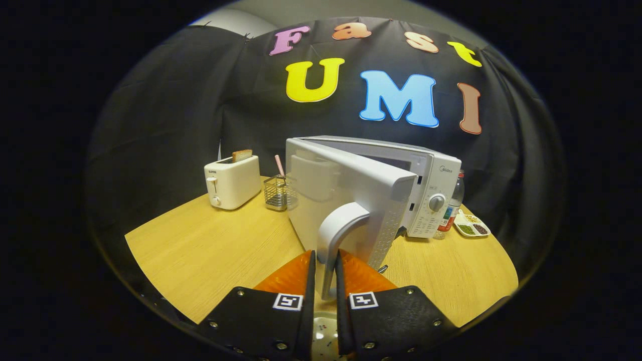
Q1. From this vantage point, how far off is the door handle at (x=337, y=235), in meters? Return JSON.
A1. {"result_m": 0.118}

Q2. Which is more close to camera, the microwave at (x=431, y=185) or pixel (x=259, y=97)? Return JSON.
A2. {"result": "microwave at (x=431, y=185)"}

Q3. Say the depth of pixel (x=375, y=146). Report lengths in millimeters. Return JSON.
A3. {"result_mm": 319}

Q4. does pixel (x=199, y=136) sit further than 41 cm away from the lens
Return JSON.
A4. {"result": true}

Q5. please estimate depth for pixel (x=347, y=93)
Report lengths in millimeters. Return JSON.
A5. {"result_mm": 624}

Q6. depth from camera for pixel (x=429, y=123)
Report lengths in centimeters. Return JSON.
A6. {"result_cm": 54.0}

